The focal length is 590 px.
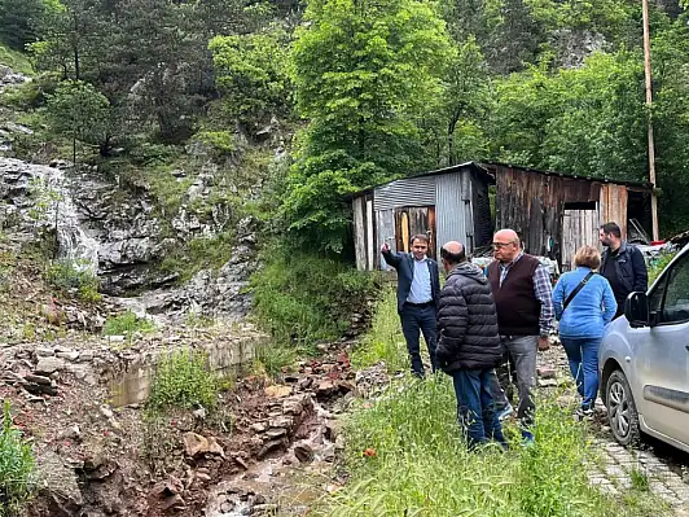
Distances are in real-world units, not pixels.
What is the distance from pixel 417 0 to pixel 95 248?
1474 centimetres

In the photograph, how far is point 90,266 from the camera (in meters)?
18.7

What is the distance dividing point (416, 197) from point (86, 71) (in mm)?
21200

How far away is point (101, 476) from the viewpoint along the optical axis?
6.32 metres

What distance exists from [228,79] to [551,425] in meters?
26.1

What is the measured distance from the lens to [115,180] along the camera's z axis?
24.1 meters

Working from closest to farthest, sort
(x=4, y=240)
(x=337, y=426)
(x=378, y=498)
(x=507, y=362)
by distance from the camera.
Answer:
(x=378, y=498) → (x=507, y=362) → (x=337, y=426) → (x=4, y=240)

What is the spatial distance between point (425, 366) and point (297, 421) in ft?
7.57

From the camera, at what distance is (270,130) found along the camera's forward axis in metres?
27.0

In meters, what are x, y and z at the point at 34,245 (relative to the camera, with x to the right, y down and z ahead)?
(-9.64, -0.40, 18.23)

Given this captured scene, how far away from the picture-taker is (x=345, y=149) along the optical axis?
18.5m

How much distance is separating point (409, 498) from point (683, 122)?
1905 cm

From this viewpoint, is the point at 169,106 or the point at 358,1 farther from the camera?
the point at 169,106

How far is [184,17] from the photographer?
2941 cm

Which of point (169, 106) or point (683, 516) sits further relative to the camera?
point (169, 106)

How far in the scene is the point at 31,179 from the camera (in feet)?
74.0

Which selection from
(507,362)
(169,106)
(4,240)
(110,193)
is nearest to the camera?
(507,362)

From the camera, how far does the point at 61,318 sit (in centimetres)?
1352

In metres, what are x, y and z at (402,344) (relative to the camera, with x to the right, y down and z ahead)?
(1.05, 1.55, 10.66)

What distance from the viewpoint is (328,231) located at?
61.5 feet

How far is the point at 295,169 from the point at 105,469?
13335 mm

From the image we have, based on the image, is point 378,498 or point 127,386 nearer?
point 378,498

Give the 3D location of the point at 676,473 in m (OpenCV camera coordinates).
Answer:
(2.61, 1.69, 4.61)
